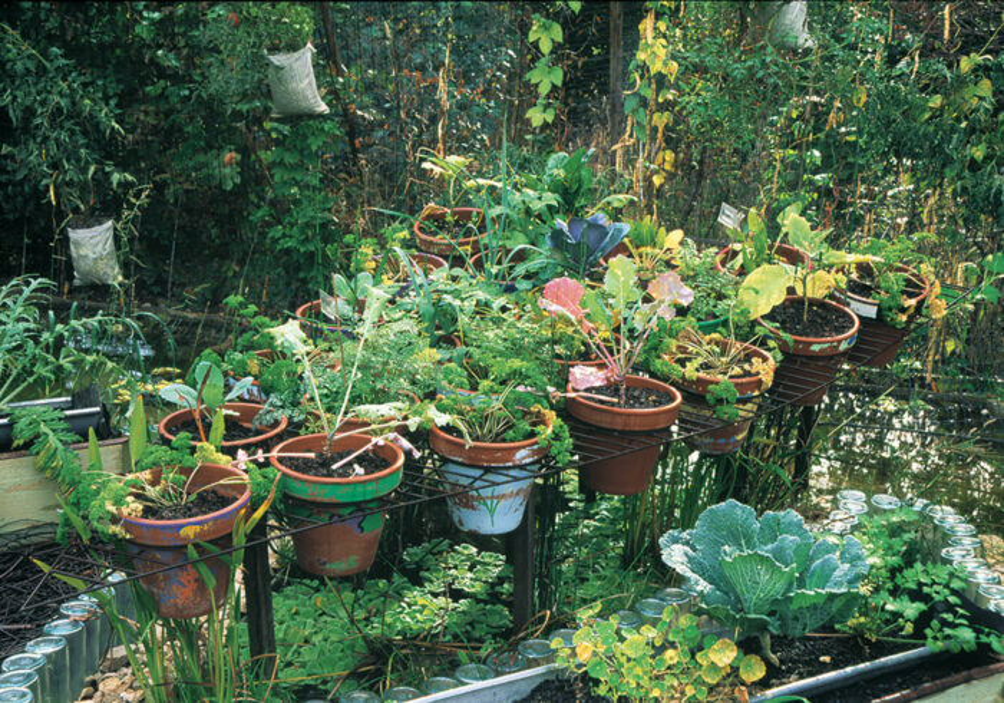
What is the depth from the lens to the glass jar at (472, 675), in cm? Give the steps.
Edge pixels: (455, 677), (493, 670)
True span across the view ≈ 9.4 cm
Apparent span = √((493 − 455)² + (677 − 670)²) = 39 px
Focal length ≈ 920 px
Depth = focal length × true span ÷ apparent span = 920 × 9.4 ÷ 39 = 221.7 cm
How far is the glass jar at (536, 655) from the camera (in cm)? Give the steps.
Edge pixels: (518, 653), (554, 653)
True span across the view ≈ 9.0 cm
Apparent span = 554 − 518 = 36 px
Depth = focal length × true span ÷ apparent span = 920 × 9.0 ÷ 36 = 230.0 cm
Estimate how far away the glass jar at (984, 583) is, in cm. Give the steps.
Edge pixels: (965, 590), (1003, 590)
True span across the view ≈ 10.7 cm
Apparent span = 1003 − 965 = 38 px
Depth = focal length × true span ÷ apparent span = 920 × 10.7 ÷ 38 = 259.1 cm
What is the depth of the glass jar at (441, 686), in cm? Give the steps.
Edge pixels: (423, 690), (458, 681)
True span across the view ≈ 8.4 cm
Apparent span = √((458 − 423)² + (690 − 681)²) = 36 px
Depth = focal length × true span ÷ apparent span = 920 × 8.4 ÷ 36 = 214.7 cm
